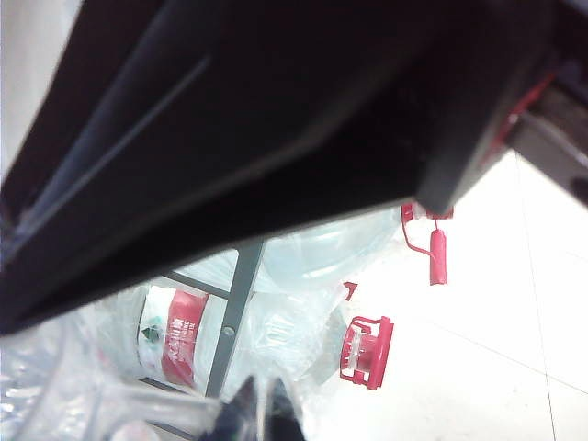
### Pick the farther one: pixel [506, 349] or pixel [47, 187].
Comparing pixel [47, 187] and pixel [506, 349], the more distant object is pixel [506, 349].

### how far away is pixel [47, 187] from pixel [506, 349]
The distance from pixel [506, 349] to pixel [47, 187] is 1.085 m.

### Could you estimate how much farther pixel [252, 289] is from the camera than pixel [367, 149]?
Relative to the camera, pixel [252, 289] is deeper than pixel [367, 149] by 0.330 m.

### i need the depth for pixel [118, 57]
Measured from the camera, pixel [118, 57] is 0.061 m away.

